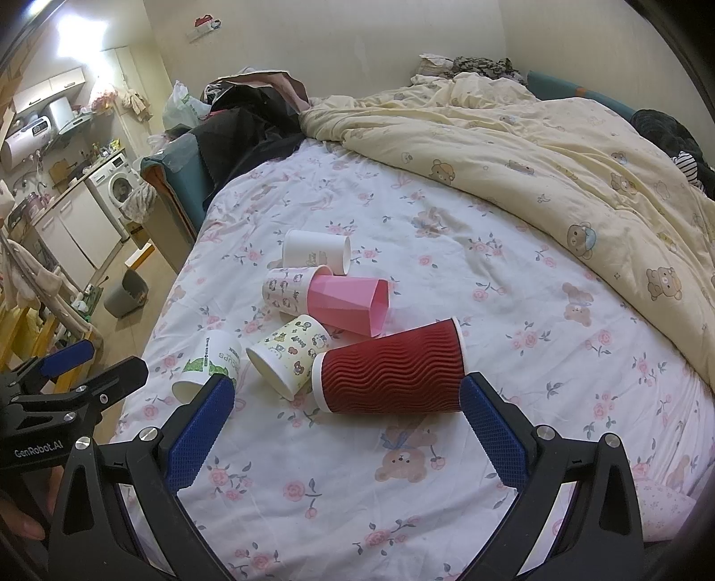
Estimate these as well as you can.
the point at (226, 473) observed depth ... 9 inches
red ribbed cup position in the image ... (391, 373)
